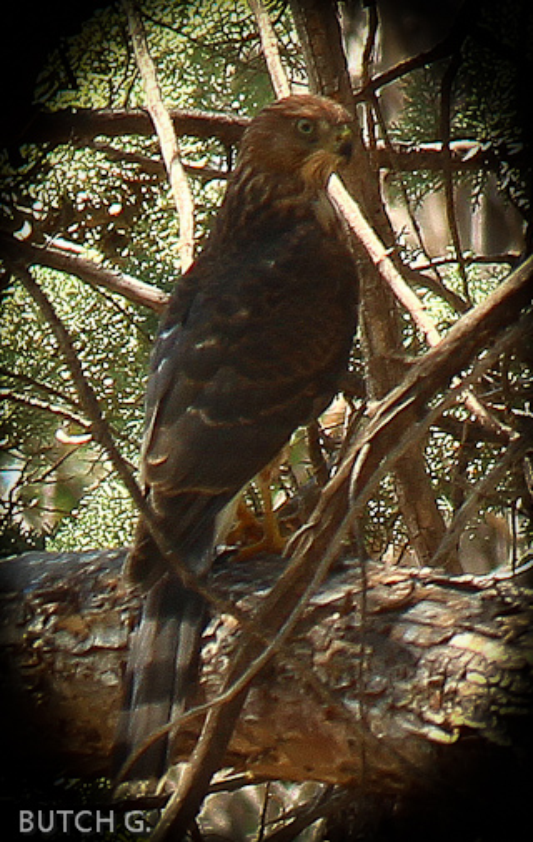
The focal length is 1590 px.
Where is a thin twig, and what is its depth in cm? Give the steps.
Position in the image: (395, 280)
Endpoints: (332, 177), (495, 430)
Span in pixels = √((495 − 332)² + (430 − 177)²) = 301 px
True span ≈ 17.0 cm
Distance from the camera = focal length × true span ÷ span in pixels = 1590 × 17.0 ÷ 301 = 89.8 cm
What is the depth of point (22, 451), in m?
1.028
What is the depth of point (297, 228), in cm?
98.6
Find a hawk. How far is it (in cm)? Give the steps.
Position in the image: (234, 380)
Endpoints: (134, 774), (318, 100)
Span in pixels = √((318 − 134)² + (774 − 100)²) = 699 px
True span ≈ 41.2 cm
Distance from the camera = focal length × true span ÷ span in pixels = 1590 × 41.2 ÷ 699 = 93.7 cm
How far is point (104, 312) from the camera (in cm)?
110.1
